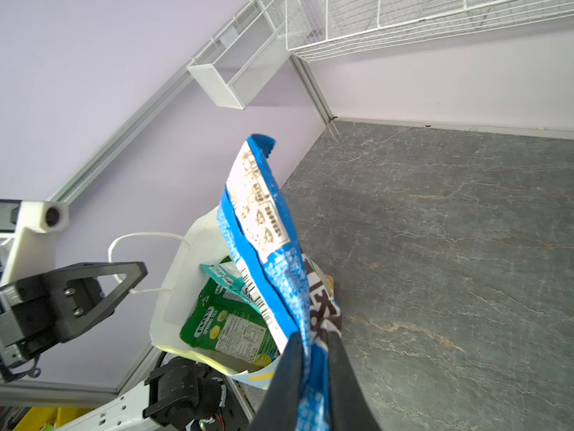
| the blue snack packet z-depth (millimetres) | 99 |
